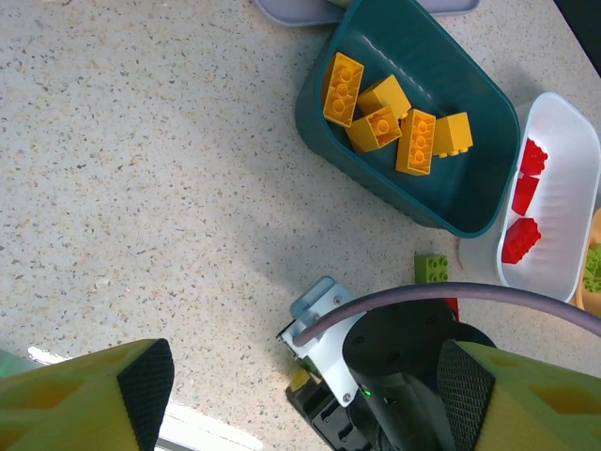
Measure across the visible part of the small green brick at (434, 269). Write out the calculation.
True size ≈ 3.6 cm
Edge pixels: (414, 269), (446, 269)
Size in the image = 446 - 414 = 32 px
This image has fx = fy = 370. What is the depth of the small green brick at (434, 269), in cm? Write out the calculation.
Depth = focal length × true size / size in the image = 370 × 3.6 / 32 = 41.6 cm
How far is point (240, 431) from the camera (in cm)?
33.0
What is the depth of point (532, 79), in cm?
51.1
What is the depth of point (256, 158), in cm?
33.2
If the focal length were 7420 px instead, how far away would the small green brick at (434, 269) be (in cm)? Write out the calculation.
Depth = focal length × true size / size in the image = 7420 × 3.6 / 32 = 834.8 cm
